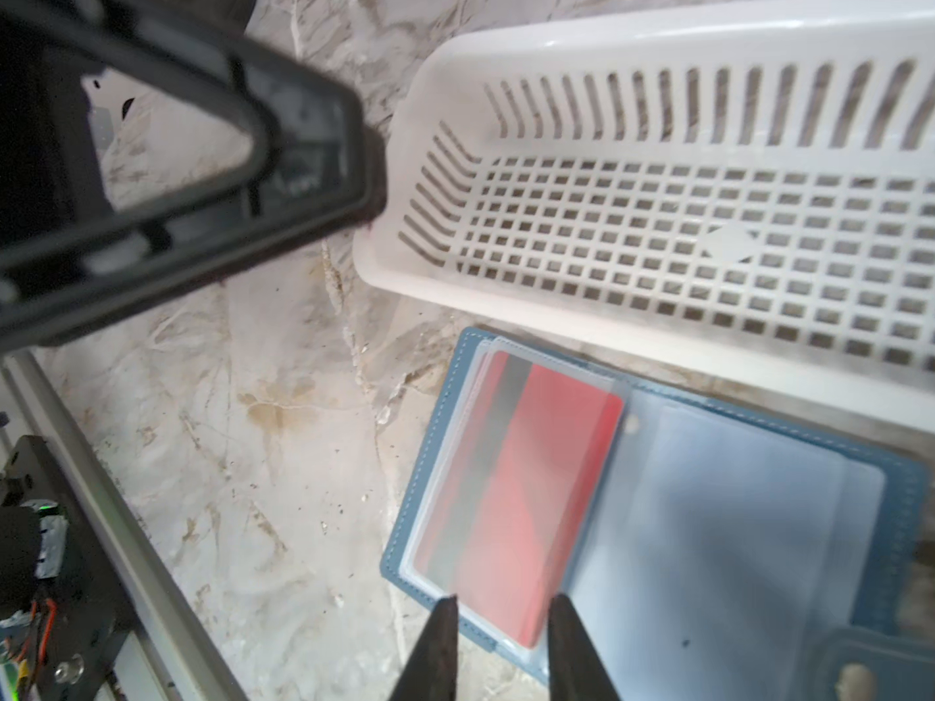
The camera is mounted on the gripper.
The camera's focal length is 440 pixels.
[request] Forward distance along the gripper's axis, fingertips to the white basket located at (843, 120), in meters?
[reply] Around 0.108 m to go.
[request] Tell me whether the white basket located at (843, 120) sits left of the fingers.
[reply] No.
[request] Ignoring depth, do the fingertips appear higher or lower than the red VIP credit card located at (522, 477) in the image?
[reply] The fingertips are lower in the image.
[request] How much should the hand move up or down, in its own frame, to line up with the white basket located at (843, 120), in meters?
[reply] Move 0.090 m up.
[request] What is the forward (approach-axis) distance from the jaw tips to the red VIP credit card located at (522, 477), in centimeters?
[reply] I'd say 6.5 cm.
